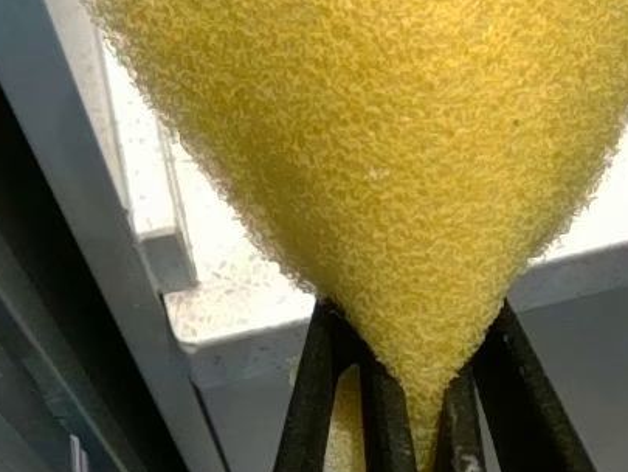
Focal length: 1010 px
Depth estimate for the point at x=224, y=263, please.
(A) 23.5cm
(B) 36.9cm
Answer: B
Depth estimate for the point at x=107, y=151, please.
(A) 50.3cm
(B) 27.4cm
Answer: B
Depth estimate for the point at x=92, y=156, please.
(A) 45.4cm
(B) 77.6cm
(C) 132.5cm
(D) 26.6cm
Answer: D
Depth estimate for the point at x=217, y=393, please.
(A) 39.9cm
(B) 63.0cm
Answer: A
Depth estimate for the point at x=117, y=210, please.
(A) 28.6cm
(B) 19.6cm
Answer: A
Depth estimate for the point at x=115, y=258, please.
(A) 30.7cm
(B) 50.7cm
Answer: A
